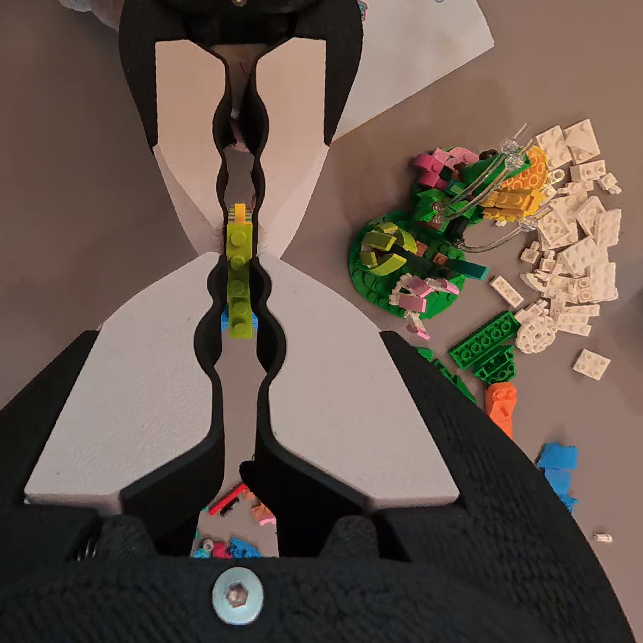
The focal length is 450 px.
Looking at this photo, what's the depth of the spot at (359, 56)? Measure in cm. That's 16.4 cm.
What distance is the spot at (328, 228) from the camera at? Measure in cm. About 29.3 cm from the camera.
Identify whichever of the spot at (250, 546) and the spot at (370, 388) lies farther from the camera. It's the spot at (250, 546).
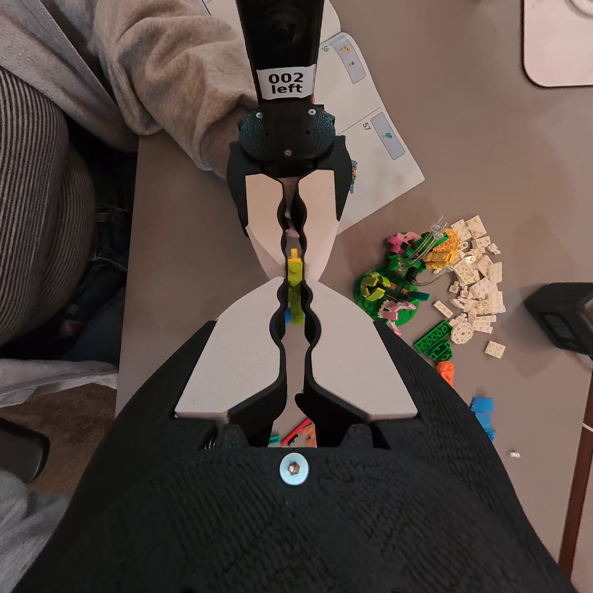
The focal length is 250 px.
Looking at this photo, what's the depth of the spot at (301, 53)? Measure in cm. That's 15.1 cm.
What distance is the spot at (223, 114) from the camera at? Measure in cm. About 21.8 cm from the camera.
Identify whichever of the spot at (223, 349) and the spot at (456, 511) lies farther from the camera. It's the spot at (223, 349).
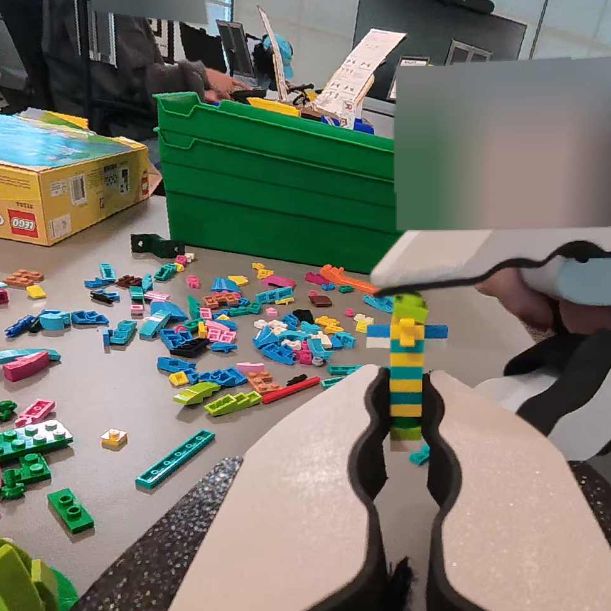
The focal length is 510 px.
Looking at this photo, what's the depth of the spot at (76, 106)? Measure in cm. That's 209.2 cm.
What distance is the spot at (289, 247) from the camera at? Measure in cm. About 57.9 cm from the camera.
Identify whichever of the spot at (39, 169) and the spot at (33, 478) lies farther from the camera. It's the spot at (39, 169).
